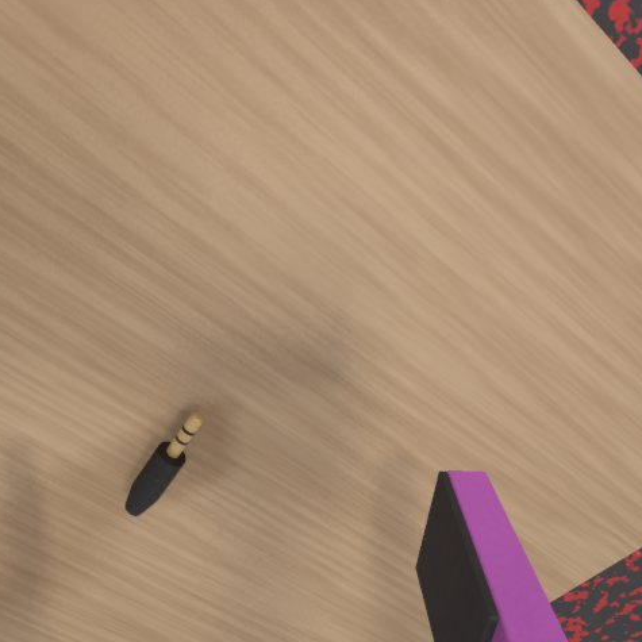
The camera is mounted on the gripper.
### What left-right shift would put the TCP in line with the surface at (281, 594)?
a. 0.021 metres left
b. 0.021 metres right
b. 0.021 metres right

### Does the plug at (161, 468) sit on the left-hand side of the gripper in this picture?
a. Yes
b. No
a. Yes

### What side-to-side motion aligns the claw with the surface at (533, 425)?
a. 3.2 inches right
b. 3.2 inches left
a. 3.2 inches right

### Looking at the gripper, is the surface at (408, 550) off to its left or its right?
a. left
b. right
b. right

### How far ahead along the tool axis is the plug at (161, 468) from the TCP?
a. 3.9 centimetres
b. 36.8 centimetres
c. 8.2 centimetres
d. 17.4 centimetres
a. 3.9 centimetres

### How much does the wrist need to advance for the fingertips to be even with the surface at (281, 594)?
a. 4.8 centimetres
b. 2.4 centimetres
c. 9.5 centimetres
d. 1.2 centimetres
a. 4.8 centimetres

